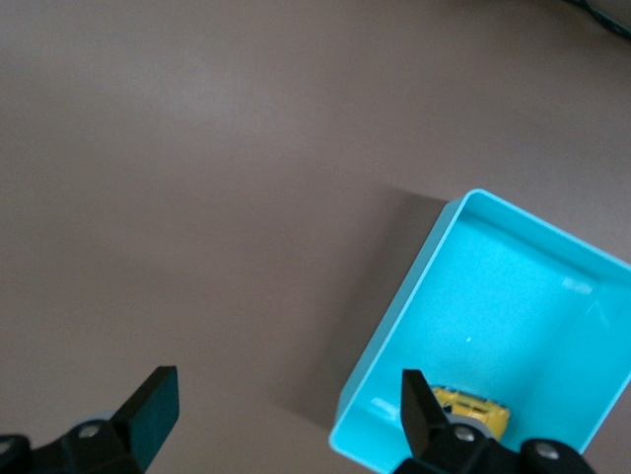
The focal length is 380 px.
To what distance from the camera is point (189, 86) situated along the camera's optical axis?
1.619 ft

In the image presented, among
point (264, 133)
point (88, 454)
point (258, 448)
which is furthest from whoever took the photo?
point (258, 448)

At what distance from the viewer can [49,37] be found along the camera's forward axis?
19.78 inches

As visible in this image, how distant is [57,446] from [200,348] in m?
0.435

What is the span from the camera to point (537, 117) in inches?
18.33

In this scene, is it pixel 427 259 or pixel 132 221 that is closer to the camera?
pixel 427 259

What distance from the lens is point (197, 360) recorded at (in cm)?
52.2

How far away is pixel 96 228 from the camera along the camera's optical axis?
20.41 inches

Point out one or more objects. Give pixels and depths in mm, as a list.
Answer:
- car (474, 407): 470 mm
- bin (513, 296): 482 mm

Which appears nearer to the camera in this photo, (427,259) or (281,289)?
(427,259)

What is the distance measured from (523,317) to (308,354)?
28.1 centimetres

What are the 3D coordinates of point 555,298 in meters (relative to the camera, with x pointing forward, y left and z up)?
(0.478, -0.300, -0.076)

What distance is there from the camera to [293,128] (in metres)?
0.489

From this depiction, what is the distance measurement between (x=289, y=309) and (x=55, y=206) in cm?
35.2

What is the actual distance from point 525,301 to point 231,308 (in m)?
0.381

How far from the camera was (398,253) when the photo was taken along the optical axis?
0.491 m

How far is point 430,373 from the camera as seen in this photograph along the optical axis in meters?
0.498

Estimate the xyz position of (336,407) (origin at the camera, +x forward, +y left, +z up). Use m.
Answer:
(0.514, -0.025, -0.228)
